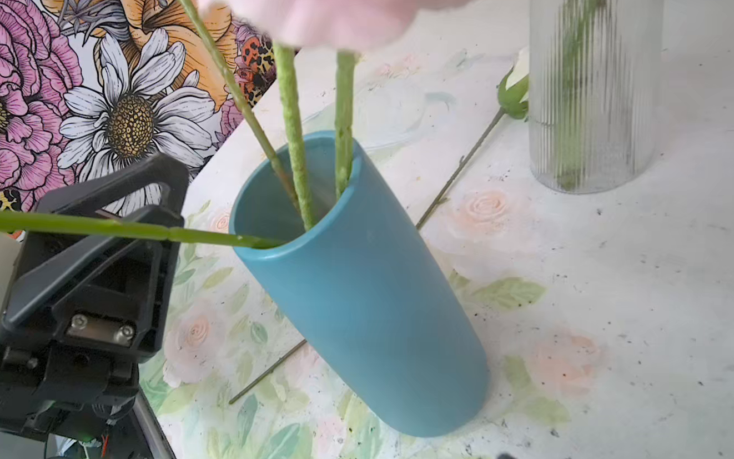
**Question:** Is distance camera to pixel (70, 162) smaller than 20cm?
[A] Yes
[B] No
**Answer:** B

